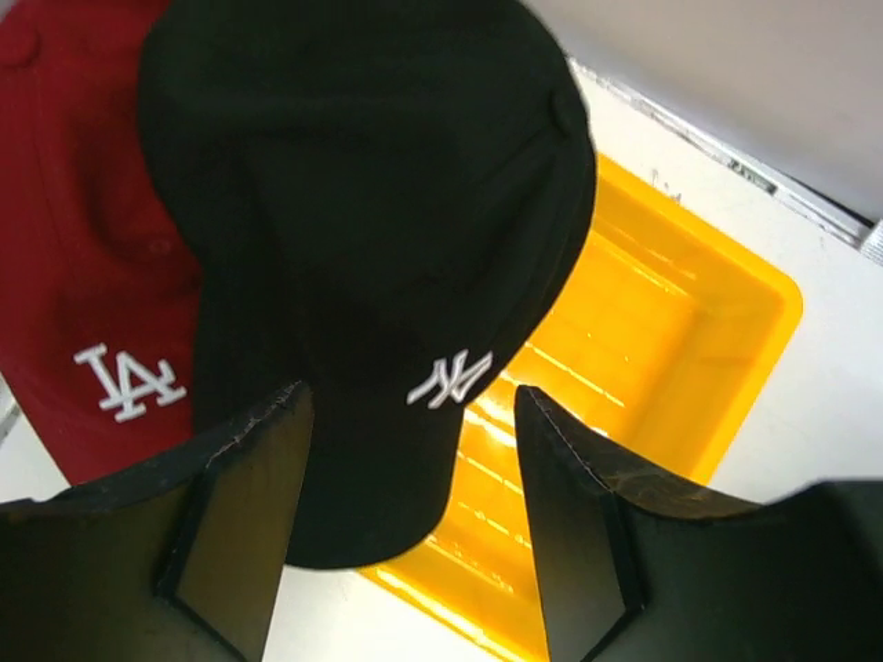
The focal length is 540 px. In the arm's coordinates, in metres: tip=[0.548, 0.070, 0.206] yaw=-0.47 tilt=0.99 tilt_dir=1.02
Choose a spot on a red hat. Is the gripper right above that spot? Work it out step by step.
Red hat: pixel (100, 275)
Spot straight below the gripper: (400, 395)
Error right in the picture ≈ -0.104 m
Error up in the picture ≈ 0.040 m
Picture right, in the arm's axes = (cos(yaw), sin(yaw)) = (cos(-0.47), sin(-0.47)) = (0.892, -0.453)
Picture up, in the arm's axes = (-sin(yaw), cos(yaw)) = (0.453, 0.892)
Move = error right × picture right + error up × picture up = -0.104 × (0.892, -0.453) + 0.040 × (0.453, 0.892) = (-0.075, 0.083) m
New position = tip + move = (0.548, 0.070) + (-0.075, 0.083) = (0.473, 0.153) m
Length of the move = √((-0.075)² + 0.083²) = 0.112 m
Lined up (within 0.02 m)? 0.112 ≥ 0.02, so no
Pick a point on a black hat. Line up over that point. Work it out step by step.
Black hat: pixel (373, 166)
Spot straight below the gripper: (400, 395)
Error right in the picture ≈ -0.012 m
Error up in the picture ≈ 0.071 m
Picture right, in the arm's axes = (cos(yaw), sin(yaw)) = (cos(-0.47), sin(-0.47)) = (0.892, -0.453)
Picture up, in the arm's axes = (-sin(yaw), cos(yaw)) = (0.453, 0.892)
Move = error right × picture right + error up × picture up = -0.012 × (0.892, -0.453) + 0.071 × (0.453, 0.892) = (0.021, 0.069) m
New position = tip + move = (0.548, 0.070) + (0.021, 0.069) = (0.569, 0.139) m
Length of the move = √(0.021² + 0.069²) = 0.072 m
Lined up before the move (within 0.02 m)? 0.072 ≥ 0.02, so no
